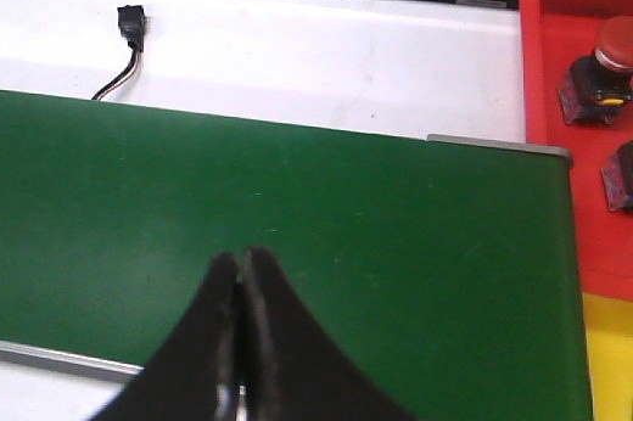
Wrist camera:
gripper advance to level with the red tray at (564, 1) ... 36.5 cm.
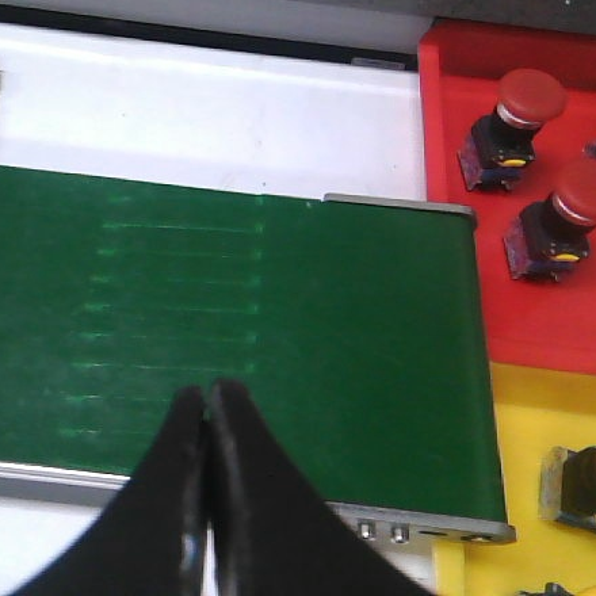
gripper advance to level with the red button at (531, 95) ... 28.2 cm.
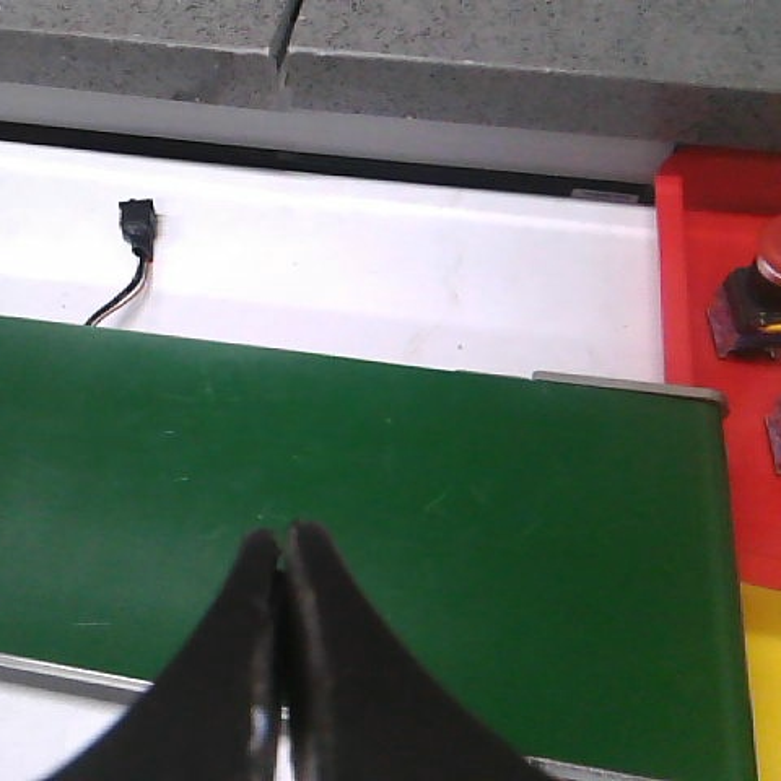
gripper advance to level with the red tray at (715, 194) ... 36.6 cm.
